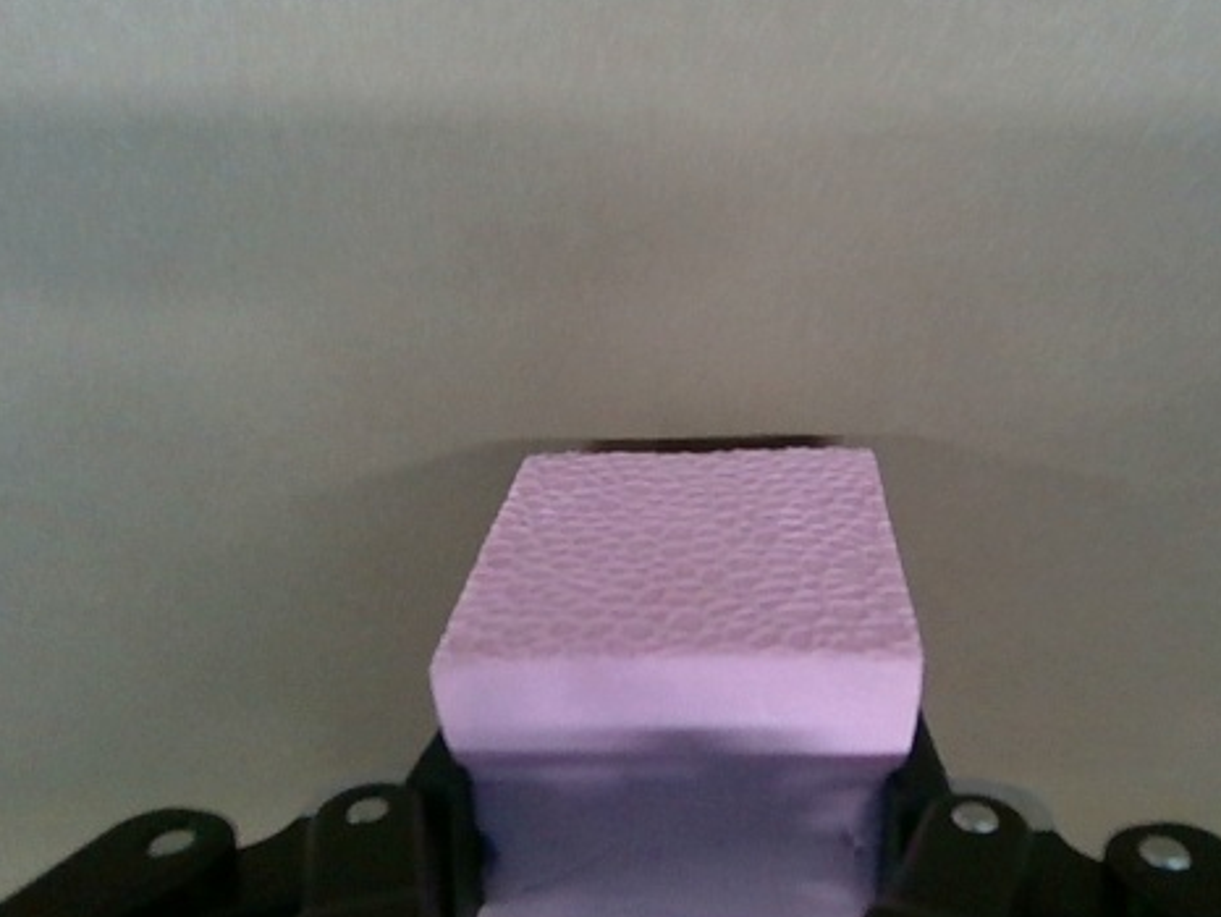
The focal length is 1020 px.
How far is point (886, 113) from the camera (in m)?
0.17
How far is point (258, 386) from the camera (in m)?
0.18
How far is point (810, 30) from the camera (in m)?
0.16
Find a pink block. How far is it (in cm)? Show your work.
Position in the image: (677, 674)
Edges: (438, 717), (915, 717)
Size in pixels = 915 - 438 = 477 px
True size ≈ 5.9 cm
Depth = focal length * true size / size in pixels = 1020 * 5.9 / 477 = 12.6 cm
